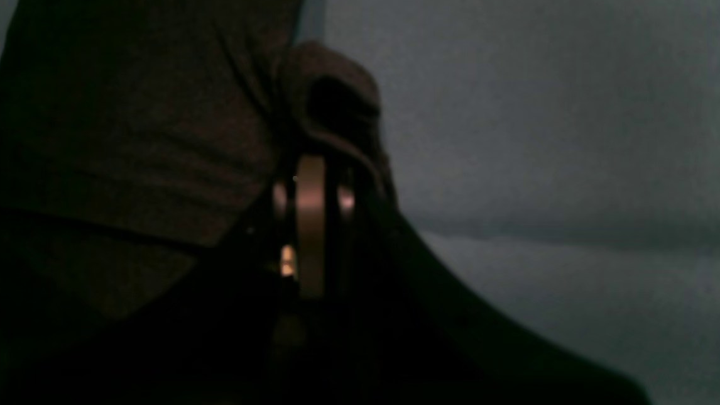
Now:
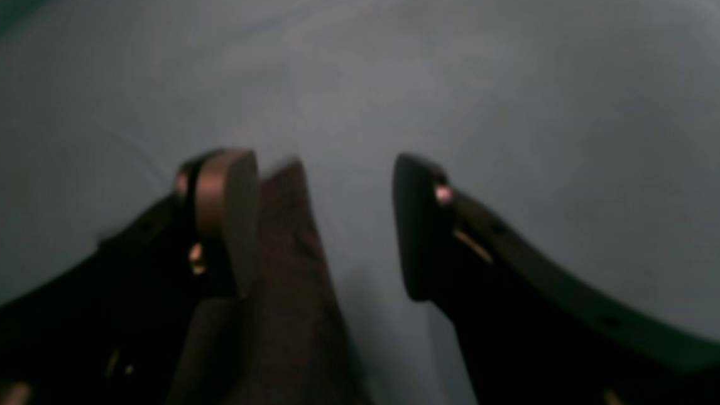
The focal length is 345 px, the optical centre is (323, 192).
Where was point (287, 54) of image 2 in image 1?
out of view
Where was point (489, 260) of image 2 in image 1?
on the gripper
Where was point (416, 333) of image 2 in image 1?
[495, 91]
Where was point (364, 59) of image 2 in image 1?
out of view
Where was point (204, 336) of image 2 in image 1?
[194, 87]
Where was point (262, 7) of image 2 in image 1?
out of view
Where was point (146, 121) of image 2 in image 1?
out of view
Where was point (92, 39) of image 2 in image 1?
out of view
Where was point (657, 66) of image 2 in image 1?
out of view
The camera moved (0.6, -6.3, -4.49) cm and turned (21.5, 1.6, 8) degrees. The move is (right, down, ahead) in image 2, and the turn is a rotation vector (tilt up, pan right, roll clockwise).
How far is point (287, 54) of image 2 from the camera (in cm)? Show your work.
Match in image 1: out of view, so can't triangulate
Estimated depth ≈ 23.0 cm
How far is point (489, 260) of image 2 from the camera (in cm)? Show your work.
Match in image 1: it moves with the camera, so can't triangulate
Estimated depth ≈ 6.8 cm
